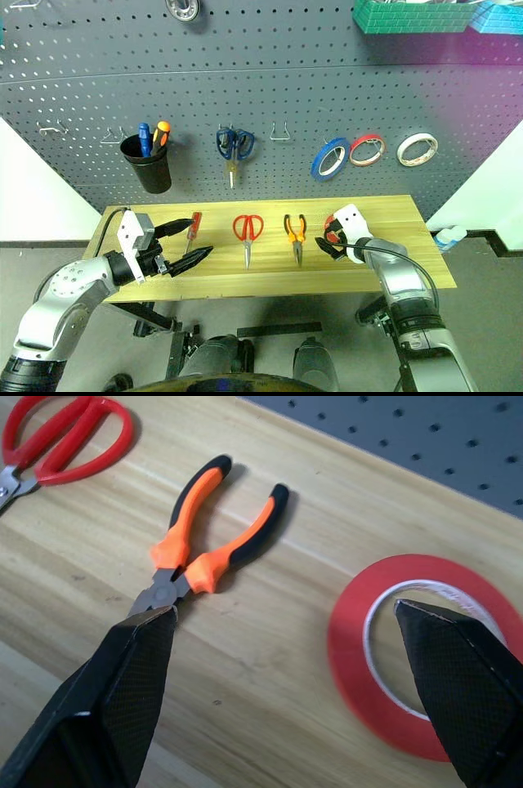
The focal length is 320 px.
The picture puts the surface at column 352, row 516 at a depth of 21.8 centimeters.
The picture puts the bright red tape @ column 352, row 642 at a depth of 17.6 centimeters.
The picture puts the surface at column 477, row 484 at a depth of 21.5 centimeters.
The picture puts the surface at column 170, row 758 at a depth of 16.1 centimeters.
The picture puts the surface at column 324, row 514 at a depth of 21.7 centimeters.
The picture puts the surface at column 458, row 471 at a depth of 21.4 centimeters.
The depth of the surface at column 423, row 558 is 19.6 centimeters.
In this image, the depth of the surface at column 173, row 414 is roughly 24.8 centimeters.
